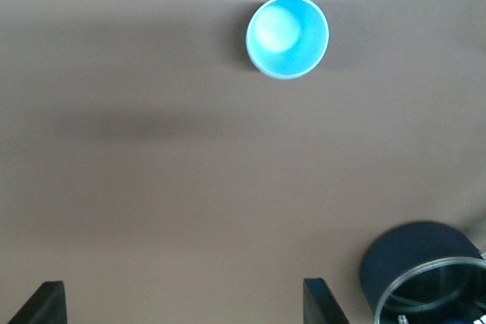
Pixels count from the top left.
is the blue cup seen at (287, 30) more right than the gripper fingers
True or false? true
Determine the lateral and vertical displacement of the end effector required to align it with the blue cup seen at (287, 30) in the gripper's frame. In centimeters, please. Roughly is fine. right: 10 cm; up: 14 cm
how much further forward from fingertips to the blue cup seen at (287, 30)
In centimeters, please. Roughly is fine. about 30 cm
